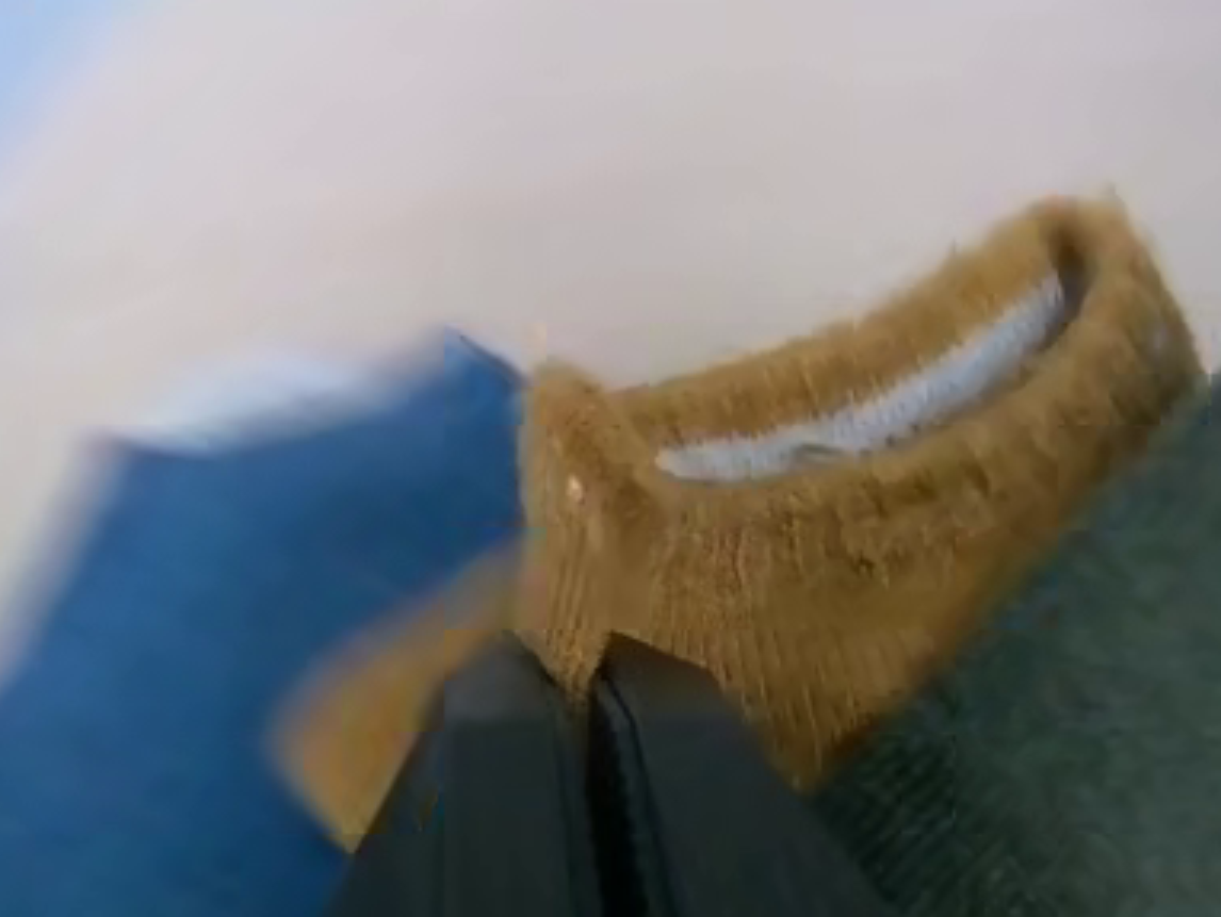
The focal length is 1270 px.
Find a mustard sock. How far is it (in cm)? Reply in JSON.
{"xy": [861, 563], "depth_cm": 11.2}
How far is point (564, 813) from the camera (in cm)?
7.2
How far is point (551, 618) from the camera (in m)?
0.097
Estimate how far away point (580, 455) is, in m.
0.105
